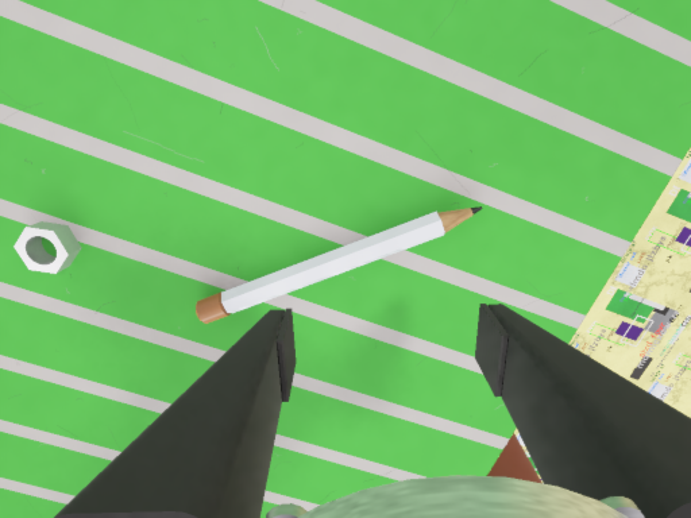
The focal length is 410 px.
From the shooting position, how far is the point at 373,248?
14.7 centimetres

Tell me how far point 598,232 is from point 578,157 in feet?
0.101

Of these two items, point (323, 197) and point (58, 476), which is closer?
point (323, 197)

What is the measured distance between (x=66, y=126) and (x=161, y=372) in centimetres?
10.0

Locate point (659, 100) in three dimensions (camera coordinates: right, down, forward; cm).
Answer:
(10.7, -5.4, 14.1)

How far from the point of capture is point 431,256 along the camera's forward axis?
0.519ft

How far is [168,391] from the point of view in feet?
0.576

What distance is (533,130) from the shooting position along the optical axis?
0.144 m

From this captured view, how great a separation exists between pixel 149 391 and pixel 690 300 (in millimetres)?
1038

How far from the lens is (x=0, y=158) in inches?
5.66

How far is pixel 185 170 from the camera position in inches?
5.75

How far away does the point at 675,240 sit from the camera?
80.5cm

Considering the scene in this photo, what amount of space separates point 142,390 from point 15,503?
93 millimetres

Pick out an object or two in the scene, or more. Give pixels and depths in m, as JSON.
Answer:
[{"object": "pencil", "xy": [331, 263], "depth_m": 0.149}, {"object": "nut", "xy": [39, 254], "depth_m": 0.151}]

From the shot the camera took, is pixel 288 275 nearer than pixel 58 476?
Yes

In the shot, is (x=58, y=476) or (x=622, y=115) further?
(x=58, y=476)

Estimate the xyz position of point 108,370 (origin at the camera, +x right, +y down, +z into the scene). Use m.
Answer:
(-0.098, 0.046, 0.172)

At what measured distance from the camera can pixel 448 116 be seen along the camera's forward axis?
142 mm
